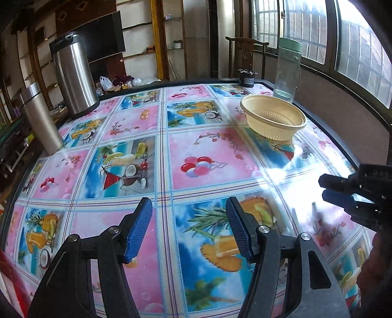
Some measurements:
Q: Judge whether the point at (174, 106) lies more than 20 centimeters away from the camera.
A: yes
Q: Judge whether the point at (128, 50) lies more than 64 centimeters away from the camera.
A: yes
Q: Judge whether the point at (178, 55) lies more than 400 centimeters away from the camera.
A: no
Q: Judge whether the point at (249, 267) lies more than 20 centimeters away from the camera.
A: no
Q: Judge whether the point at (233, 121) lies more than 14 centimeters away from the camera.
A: yes
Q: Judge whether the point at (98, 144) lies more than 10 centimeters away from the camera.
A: yes
